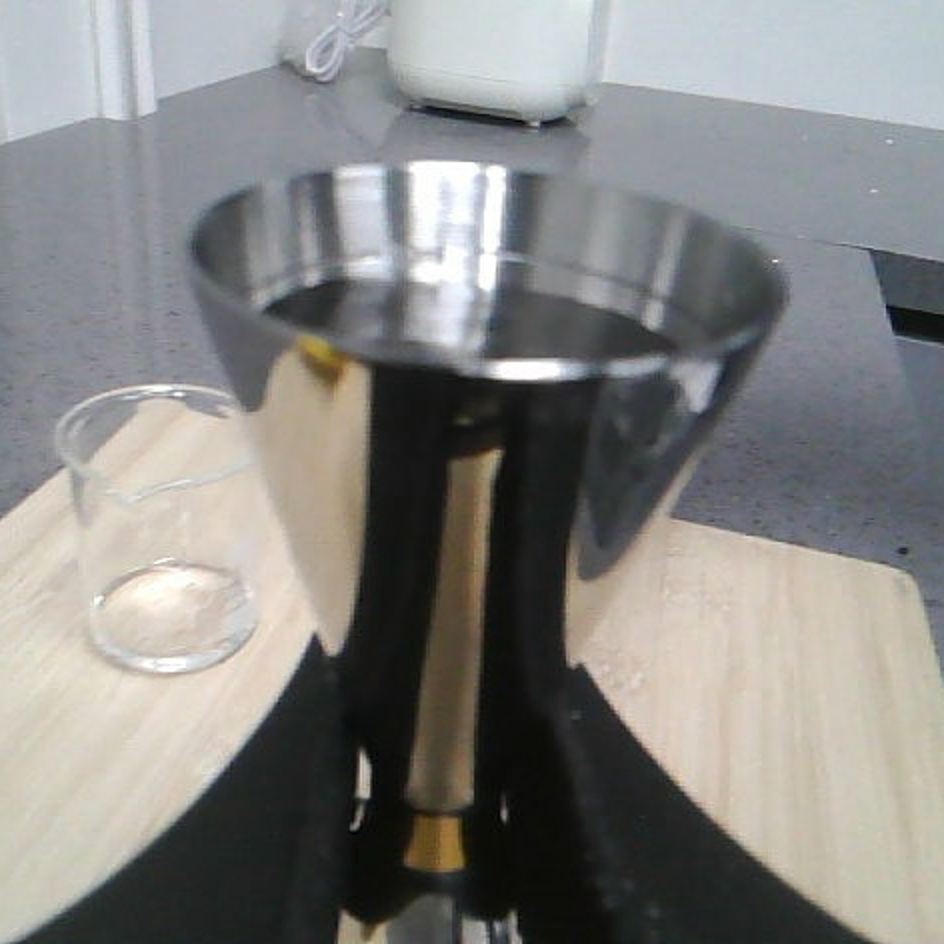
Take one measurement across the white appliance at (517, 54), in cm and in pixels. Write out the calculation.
True size ≈ 21.5 cm
Edges: (389, 54), (603, 54)
Size in pixels = 603 − 389 = 214 px
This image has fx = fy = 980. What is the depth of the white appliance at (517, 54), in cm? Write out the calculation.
Depth = focal length × true size ÷ size in pixels = 980 × 21.5 ÷ 214 = 98.5 cm
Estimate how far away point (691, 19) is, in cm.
121.7
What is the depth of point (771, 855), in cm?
22.3
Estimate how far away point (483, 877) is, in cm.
7.8
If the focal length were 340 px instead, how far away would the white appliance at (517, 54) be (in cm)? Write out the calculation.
Depth = focal length × true size ÷ size in pixels = 340 × 21.5 ÷ 214 = 34.2 cm
